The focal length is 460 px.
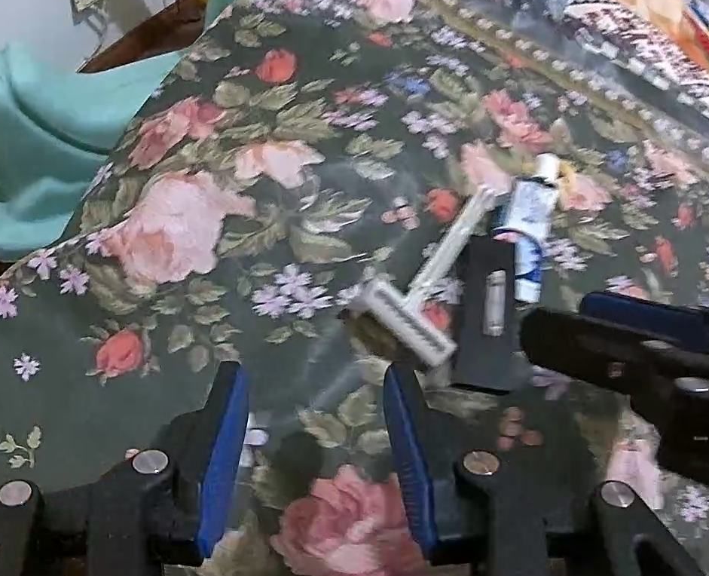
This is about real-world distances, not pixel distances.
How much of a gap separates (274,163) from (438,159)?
0.084m

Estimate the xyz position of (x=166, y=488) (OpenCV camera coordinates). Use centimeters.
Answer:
(-3.2, 3.6, 7.2)

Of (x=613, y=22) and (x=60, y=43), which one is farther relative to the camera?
(x=60, y=43)

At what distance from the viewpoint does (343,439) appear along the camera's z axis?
0.521 ft

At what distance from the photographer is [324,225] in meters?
0.191

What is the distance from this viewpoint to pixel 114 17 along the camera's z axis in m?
0.748

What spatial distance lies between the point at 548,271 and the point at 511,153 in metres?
0.089

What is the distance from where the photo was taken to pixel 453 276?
8.04 inches

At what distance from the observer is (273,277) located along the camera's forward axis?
0.181 meters

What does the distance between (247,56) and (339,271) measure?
160mm

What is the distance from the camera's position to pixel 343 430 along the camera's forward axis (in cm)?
16.1

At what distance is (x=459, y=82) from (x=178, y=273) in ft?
0.684

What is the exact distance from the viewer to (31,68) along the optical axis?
1.367ft

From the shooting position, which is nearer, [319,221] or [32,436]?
[32,436]

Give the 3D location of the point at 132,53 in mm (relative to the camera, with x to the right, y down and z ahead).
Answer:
(-491, -522, 850)

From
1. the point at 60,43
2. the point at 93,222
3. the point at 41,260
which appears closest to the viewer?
the point at 41,260

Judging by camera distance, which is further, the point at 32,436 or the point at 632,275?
the point at 632,275

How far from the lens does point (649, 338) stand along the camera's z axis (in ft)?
0.353

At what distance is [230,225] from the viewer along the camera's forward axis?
180 millimetres

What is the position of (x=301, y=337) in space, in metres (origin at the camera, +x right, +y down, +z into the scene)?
(-0.020, 0.019, 0.176)

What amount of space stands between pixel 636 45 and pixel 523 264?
313 millimetres

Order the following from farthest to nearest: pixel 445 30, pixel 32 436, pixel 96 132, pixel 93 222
pixel 96 132 → pixel 445 30 → pixel 93 222 → pixel 32 436
